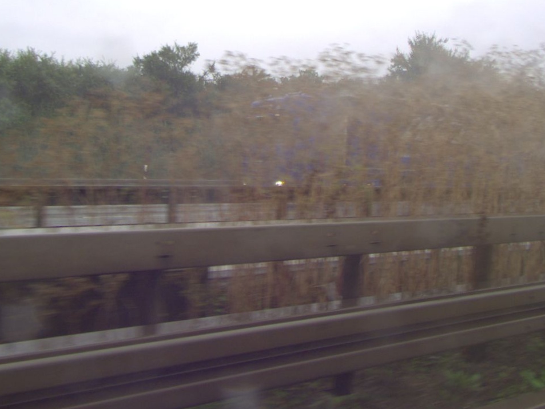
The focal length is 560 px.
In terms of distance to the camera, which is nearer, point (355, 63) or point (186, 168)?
point (355, 63)

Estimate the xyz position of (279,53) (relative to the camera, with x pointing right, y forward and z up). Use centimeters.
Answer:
(5, 487, 127)

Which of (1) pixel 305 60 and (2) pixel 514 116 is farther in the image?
(1) pixel 305 60

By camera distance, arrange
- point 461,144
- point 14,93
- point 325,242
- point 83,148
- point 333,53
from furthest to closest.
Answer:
point 14,93
point 333,53
point 83,148
point 461,144
point 325,242

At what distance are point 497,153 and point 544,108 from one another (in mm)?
910

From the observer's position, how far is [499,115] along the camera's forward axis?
484cm

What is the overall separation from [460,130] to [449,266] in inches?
43.6

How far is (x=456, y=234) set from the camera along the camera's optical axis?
12.5 ft

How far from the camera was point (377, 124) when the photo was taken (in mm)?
4337

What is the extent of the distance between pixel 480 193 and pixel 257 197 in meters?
1.79

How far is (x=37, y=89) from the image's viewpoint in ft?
86.9

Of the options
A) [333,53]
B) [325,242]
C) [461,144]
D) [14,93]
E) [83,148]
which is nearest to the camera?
[325,242]

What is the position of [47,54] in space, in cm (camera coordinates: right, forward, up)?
(-1148, 2729, 736)

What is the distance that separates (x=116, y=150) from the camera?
481 cm

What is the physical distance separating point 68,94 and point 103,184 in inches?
32.0

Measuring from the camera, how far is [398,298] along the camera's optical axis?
3.65 m

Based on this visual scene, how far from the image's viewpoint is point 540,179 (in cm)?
536

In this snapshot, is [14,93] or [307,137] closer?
[307,137]

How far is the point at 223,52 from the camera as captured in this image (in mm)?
4530

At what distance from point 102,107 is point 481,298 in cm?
314

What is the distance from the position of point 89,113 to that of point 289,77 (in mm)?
1826

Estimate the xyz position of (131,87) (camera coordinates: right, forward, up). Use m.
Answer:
(-1.21, 4.66, 0.96)

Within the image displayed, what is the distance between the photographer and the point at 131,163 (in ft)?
16.0
